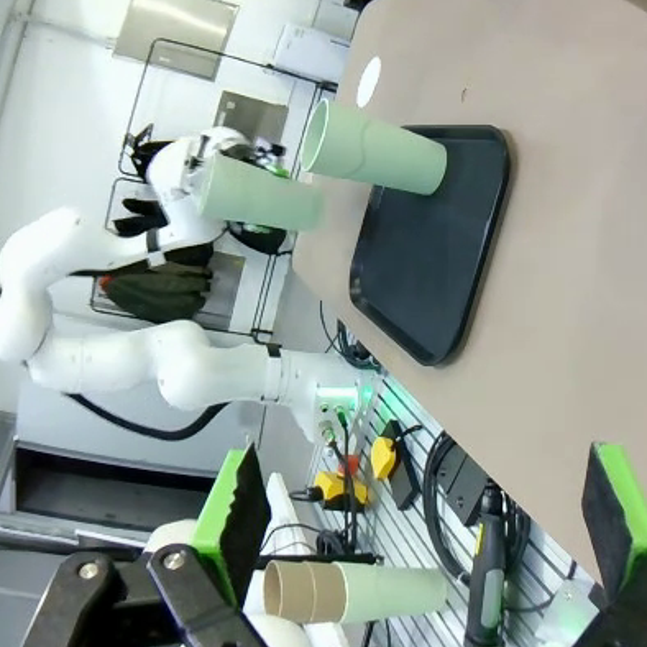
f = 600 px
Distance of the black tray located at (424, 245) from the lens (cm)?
71.4 cm, roughly.
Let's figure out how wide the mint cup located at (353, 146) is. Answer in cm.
That'd be about 7.1 cm.
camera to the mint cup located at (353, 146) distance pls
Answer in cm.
It's 63.4 cm away.
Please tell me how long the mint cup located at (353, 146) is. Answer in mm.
Looks like 171 mm.
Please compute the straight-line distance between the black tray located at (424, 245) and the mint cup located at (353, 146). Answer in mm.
approx 151 mm
